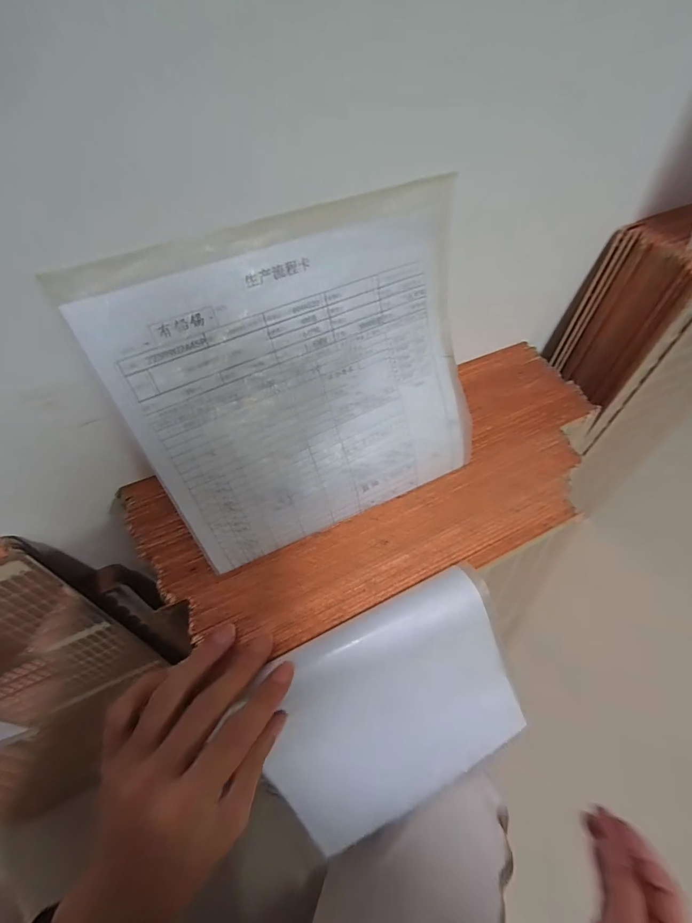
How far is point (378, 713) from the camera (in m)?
0.307
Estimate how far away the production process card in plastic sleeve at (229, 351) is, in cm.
25.1
